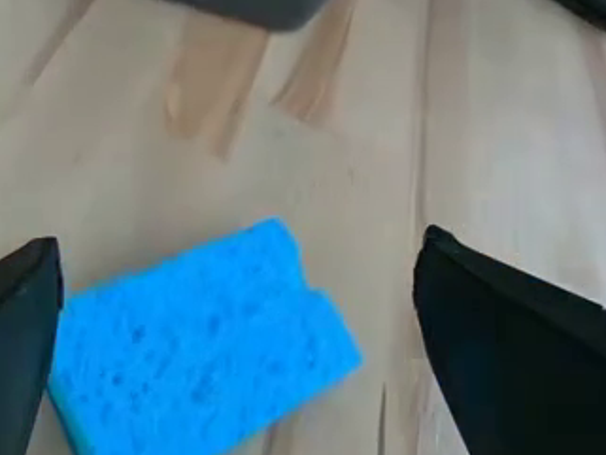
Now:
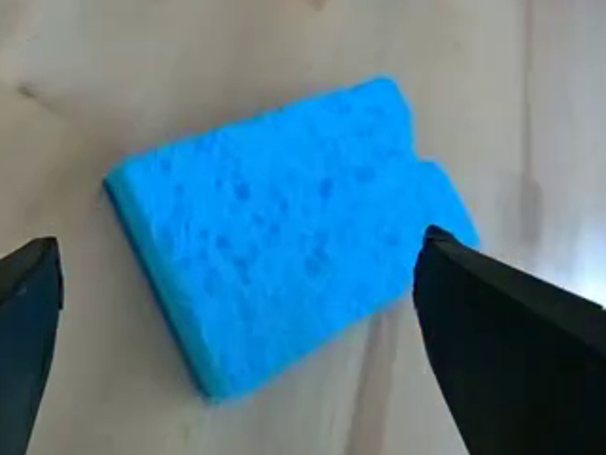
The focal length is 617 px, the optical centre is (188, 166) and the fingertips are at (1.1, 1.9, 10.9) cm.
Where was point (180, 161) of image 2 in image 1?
[83, 309]
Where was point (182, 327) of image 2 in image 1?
out of view
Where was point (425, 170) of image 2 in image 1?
[311, 299]
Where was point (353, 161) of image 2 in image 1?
[241, 297]
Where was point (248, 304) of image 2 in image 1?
[139, 433]
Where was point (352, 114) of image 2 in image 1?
[241, 254]
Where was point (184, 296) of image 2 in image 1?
[82, 430]
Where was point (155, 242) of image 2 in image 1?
[58, 383]
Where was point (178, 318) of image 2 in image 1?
[83, 452]
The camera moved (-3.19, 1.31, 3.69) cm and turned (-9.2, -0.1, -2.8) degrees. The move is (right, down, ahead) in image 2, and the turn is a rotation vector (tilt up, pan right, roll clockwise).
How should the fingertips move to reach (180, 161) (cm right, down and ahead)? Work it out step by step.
Match in image 1: (83, 309)
Lens distortion: small
Corrected for the turn = (83, 309) rotated by (9.2, 0.1, 2.8) degrees = (82, 202)
Shift in x = 82 - 180 = -98 px
Pixels from centre = 82 - 188 = -106 px
Depth = (focal length × move right - pixels from centre × move ahead) / shift = (617 × (-3.19) - (-106) × 3.69) / (-98) = (-1968.23 - (-391.14)) / (-98) = -1577.09 / (-98) = 16.1 cm
Right of the camera = (x - centre x) × depth / focal length = (180 - 188) × 16.1 / 617 = -0.2 cm
Down from the camera = (y - centre y) × depth / focal length = (161 - 166) × 16.1 / 617 = -0.1 cm
From the fingertips = (right, down, depth) - fingertips = (-0.2, -0.1, 16.1) - (1.1, 1.9, 10.9) = (-1.3, -2.0, 5.2) cm
Is that point where the fingertips would close? no
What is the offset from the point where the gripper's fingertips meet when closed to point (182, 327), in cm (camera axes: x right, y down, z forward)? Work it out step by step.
Match in image 1: out of view, so can't triangulate
Depth ≈ 14.9 cm
Right of the camera = (x - centre x) × depth / focal length = (182 - 188) × 14.9 / 617 = -0.1 cm
Down from the camera = (y - centre y) × depth / focal length = (327 - 166) × 14.9 / 617 = 3.9 cm
From the fingertips = (right, down, depth) - fingertips = (-0.1, 3.9, 14.9) - (1.1, 1.9, 10.9) = (-1.2, 2.0, 4.0) cm
Is that point where the fingertips would close? no
